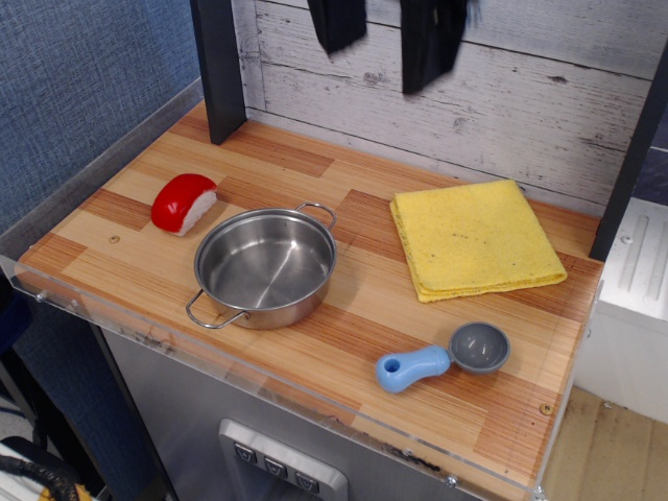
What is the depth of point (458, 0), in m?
0.24
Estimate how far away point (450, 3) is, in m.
0.25
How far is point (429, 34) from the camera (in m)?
0.25
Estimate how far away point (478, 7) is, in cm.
24.8
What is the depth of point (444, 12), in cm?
25.1
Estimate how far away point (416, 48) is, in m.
0.26
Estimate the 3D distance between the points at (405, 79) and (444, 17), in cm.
3.5
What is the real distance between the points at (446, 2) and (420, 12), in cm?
1.1
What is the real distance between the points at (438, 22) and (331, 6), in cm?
6.7
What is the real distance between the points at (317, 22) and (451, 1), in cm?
8.0
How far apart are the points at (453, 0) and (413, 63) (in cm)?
3.1
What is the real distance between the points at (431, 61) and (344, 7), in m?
0.06
